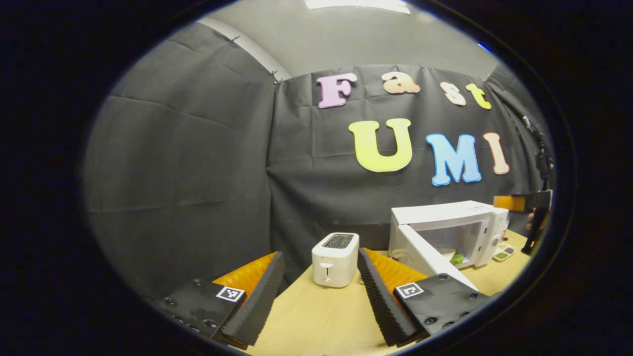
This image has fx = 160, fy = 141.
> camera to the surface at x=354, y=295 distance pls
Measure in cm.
approximately 37.5 cm
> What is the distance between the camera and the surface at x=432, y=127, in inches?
approximately 26.9 in
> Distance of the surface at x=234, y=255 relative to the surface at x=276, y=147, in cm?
approximately 73.2 cm
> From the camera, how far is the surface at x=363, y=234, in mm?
approximately 744 mm
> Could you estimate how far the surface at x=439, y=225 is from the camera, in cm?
approximately 34.3 cm
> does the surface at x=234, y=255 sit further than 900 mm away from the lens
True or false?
false
